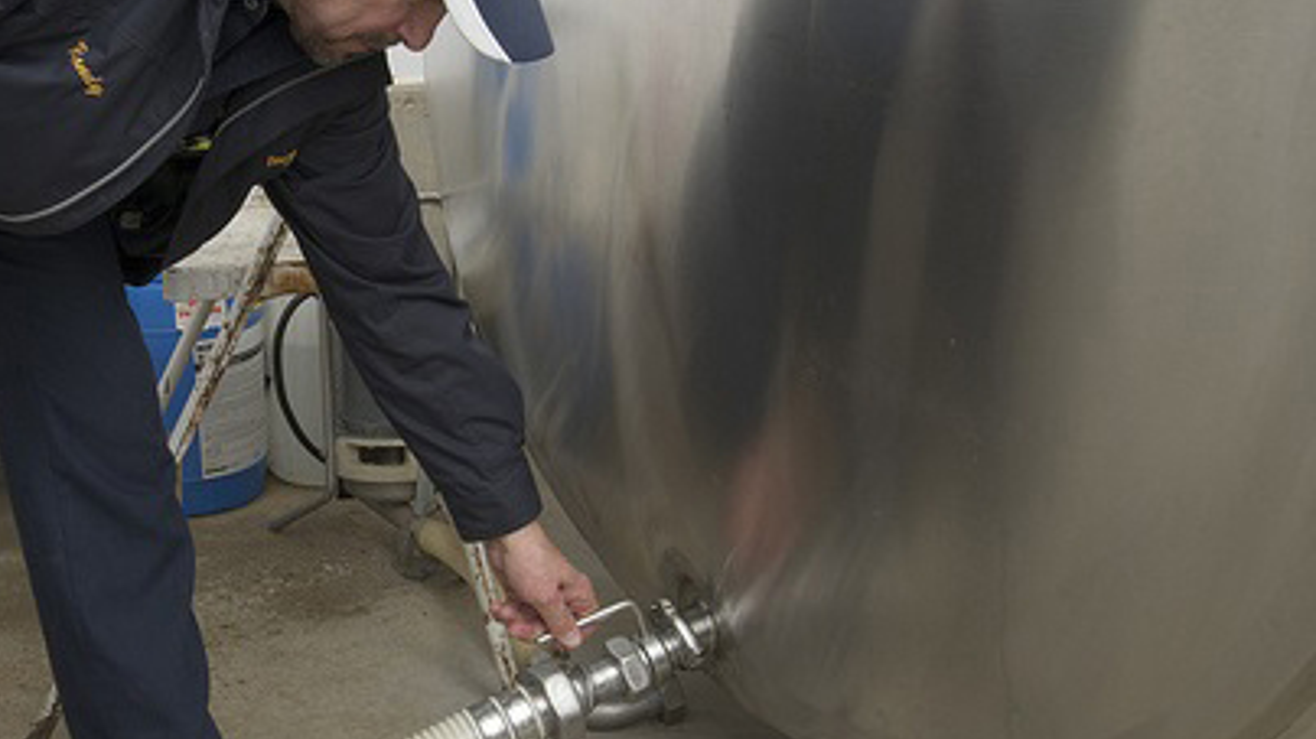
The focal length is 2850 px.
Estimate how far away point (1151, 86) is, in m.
1.976
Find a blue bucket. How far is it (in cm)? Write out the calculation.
Location: (226, 411)
Endpoints: (161, 281), (242, 502)
Apparent span = √((242 - 161)² + (502 - 281)²) = 235 px
Actual span ≈ 30.7 cm
Distance from the camera = focal length × actual span / apparent span = 2850 × 30.7 / 235 = 372.3 cm
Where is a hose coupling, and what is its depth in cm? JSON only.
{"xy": [594, 682], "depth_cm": 251.7}
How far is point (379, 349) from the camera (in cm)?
261.1
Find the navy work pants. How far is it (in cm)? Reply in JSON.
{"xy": [60, 515], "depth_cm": 270.7}
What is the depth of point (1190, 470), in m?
2.030
